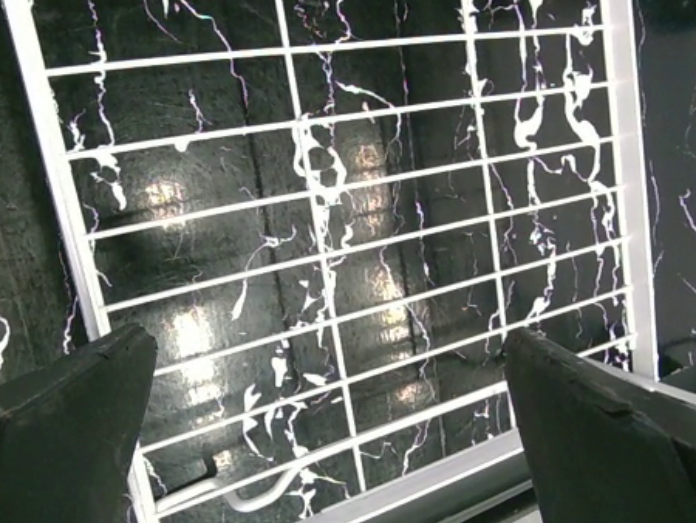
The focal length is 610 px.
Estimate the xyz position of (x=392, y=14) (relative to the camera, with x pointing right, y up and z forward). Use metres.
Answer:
(0.021, 0.119, 0.289)

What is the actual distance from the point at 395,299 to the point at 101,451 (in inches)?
8.13

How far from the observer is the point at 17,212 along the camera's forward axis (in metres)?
0.227

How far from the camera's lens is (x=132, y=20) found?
0.781ft

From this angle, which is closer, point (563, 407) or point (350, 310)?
point (563, 407)

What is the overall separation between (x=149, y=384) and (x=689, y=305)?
0.393 meters

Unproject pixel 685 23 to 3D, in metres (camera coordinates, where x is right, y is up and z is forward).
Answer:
(0.215, 0.151, 0.384)

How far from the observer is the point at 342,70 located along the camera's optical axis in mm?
281

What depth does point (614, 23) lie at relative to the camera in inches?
11.29

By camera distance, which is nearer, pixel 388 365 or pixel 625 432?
pixel 625 432

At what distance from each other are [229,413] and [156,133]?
127 mm

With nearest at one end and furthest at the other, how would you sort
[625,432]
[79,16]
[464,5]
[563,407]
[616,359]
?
[625,432] < [563,407] < [79,16] < [464,5] < [616,359]

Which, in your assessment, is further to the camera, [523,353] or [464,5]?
[464,5]

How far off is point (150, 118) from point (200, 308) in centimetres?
8.3

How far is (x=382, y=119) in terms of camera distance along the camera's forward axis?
29.4 cm

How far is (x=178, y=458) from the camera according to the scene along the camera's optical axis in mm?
266

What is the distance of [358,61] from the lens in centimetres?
28.4

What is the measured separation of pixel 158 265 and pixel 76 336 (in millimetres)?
43

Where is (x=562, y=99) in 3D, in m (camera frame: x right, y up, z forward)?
(0.122, 0.092, 0.343)

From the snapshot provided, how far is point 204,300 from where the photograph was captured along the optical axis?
263mm

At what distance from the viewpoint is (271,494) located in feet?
0.944

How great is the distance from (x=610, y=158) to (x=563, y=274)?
7.7 cm

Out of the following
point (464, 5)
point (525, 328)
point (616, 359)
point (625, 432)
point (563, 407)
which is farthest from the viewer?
point (616, 359)
